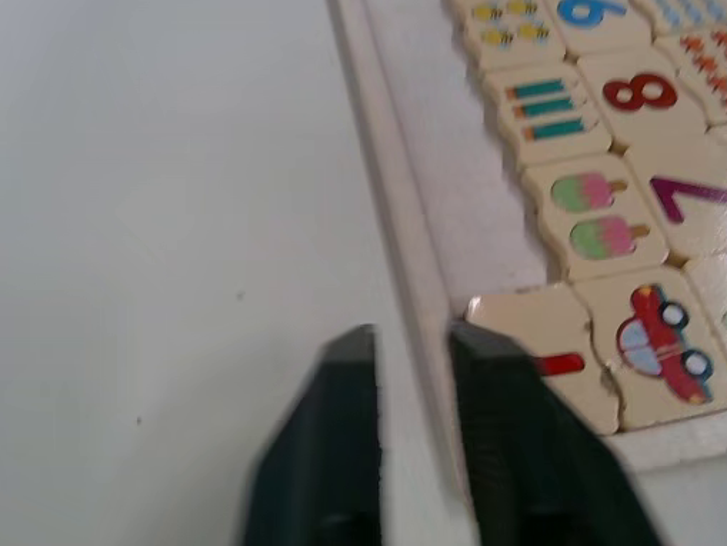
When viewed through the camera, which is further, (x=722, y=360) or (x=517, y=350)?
(x=722, y=360)

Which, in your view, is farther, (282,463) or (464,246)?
(464,246)

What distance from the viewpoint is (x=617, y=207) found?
0.15 meters

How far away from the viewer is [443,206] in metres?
0.15

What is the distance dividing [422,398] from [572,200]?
0.216ft

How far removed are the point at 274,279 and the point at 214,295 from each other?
1.5 cm

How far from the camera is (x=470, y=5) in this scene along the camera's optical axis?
184mm

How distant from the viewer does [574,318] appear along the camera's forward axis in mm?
133

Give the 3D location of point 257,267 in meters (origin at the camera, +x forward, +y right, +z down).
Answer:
(0.144, -0.027, -0.001)

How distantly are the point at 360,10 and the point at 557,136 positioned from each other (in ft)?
0.26

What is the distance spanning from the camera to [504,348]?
8.6 centimetres

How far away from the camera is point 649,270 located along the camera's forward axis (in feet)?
0.45

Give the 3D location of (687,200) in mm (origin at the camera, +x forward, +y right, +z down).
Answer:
(146, 85, -19)

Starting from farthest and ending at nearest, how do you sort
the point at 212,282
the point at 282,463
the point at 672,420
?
1. the point at 212,282
2. the point at 672,420
3. the point at 282,463

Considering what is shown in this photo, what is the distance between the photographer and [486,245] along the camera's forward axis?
5.65 inches

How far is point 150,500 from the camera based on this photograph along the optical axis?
0.389 ft

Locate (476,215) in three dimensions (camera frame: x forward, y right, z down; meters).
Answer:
(0.148, 0.029, -0.015)

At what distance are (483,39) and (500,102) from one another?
0.03m

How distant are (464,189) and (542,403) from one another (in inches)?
3.44

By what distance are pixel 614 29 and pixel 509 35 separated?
0.03 metres

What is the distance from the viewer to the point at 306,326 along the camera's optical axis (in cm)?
13.6

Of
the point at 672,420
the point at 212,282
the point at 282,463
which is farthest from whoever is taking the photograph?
the point at 212,282

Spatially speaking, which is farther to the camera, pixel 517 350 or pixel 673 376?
pixel 673 376
